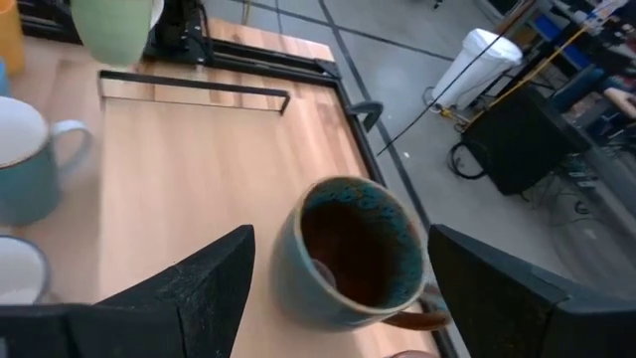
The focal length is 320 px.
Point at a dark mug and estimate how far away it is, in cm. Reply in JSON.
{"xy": [348, 260], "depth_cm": 28.6}
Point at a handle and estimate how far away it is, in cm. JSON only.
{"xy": [70, 125], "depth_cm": 34.9}
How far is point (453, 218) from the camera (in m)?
2.013
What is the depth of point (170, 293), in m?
0.062
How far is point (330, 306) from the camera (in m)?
0.190
